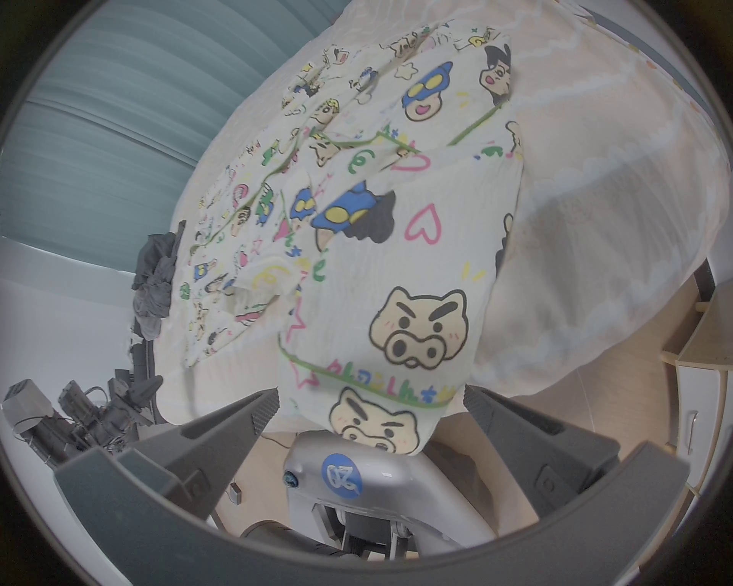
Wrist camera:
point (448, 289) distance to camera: 9.3 cm.
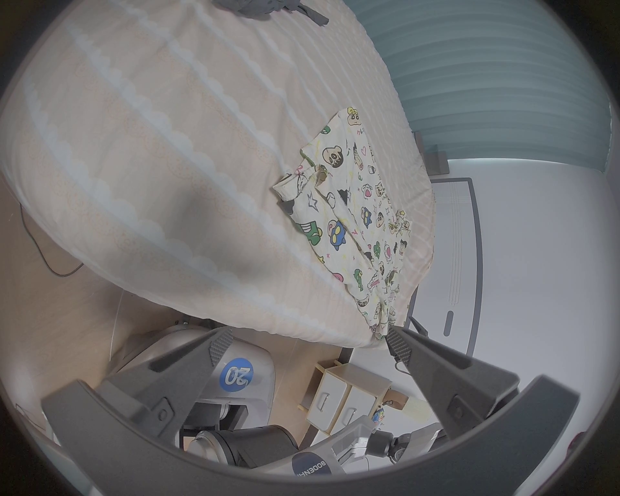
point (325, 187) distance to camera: 21.7 cm.
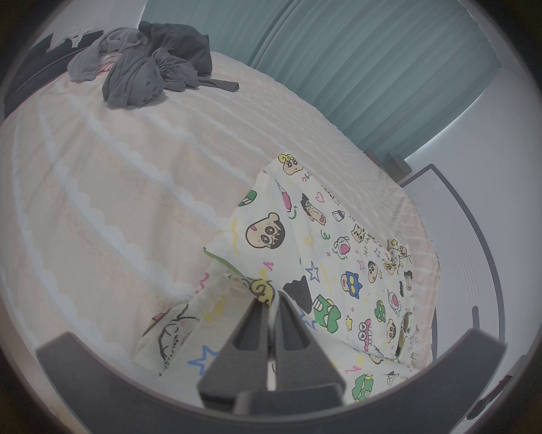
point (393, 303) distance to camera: 24.1 cm.
